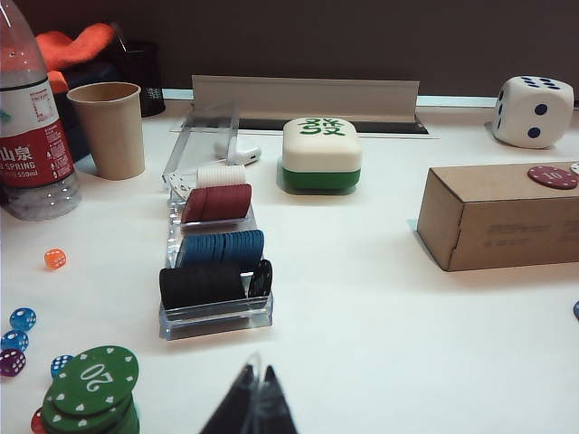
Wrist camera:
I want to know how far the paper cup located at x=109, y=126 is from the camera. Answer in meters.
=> 0.44 meters.
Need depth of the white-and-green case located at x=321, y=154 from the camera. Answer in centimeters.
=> 42 centimeters.
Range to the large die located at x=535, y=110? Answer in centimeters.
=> 55 centimeters.
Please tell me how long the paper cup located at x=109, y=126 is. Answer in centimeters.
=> 11 centimeters.
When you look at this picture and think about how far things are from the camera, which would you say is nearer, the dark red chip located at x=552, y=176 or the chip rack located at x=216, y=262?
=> The chip rack.
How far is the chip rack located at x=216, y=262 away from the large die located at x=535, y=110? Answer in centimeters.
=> 49 centimeters.
